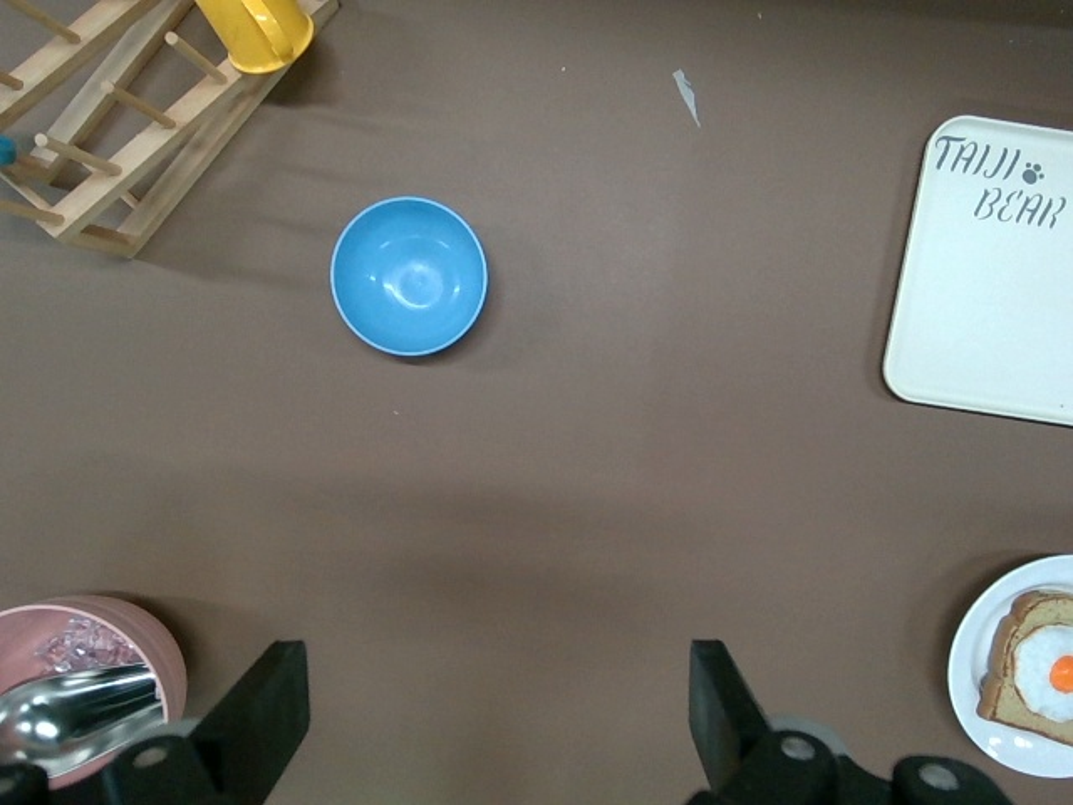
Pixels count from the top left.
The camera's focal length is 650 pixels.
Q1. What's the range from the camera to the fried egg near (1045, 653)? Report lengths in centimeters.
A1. It's about 61.3 cm away.

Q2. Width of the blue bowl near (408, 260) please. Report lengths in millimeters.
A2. roughly 133 mm

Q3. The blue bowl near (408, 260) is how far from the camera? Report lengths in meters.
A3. 0.587 m, roughly.

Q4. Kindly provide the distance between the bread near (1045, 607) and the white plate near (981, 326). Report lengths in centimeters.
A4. 27.6 cm or so.

